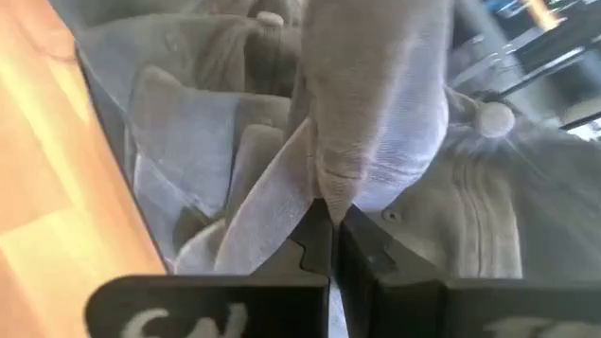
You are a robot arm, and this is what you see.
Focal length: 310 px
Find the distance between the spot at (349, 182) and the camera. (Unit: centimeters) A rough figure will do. 10cm
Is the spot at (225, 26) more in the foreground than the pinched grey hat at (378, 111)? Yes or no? No
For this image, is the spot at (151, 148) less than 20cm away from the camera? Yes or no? Yes
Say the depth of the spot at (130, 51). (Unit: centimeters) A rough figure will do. 15cm
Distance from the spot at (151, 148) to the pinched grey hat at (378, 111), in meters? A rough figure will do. 0.11m
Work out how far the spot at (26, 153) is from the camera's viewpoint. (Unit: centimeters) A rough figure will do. 24cm
